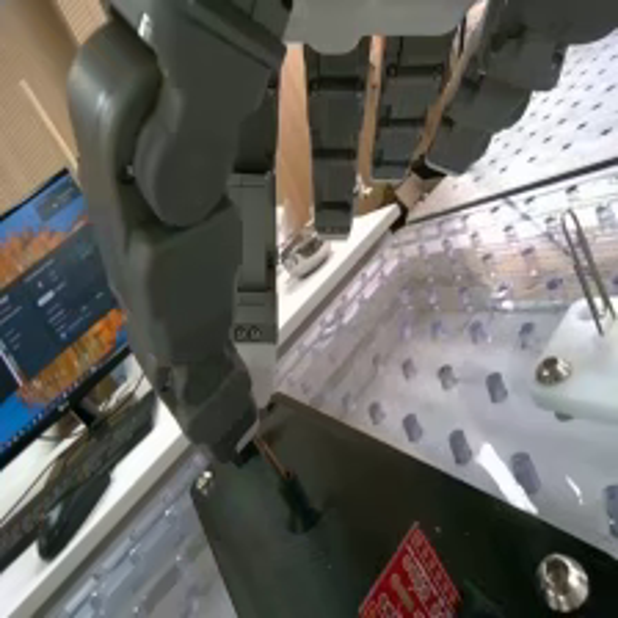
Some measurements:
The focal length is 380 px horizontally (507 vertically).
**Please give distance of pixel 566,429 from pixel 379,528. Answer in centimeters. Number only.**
6.0

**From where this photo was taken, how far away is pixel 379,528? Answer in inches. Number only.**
4.5

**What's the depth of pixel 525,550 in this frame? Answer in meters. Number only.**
0.085

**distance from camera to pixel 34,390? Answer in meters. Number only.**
0.778

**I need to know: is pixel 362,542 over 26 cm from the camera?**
No

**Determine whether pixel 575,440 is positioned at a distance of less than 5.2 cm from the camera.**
No

